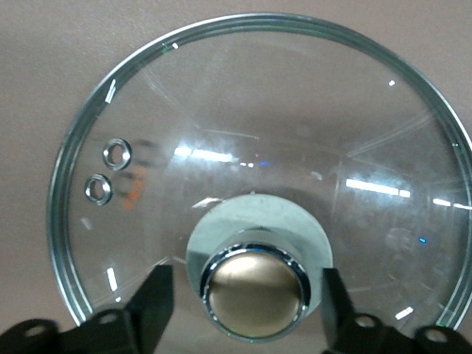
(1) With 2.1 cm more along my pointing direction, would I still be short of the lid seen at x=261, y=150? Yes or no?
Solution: yes
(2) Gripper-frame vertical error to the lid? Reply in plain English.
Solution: Nudge it 6.3 cm up.
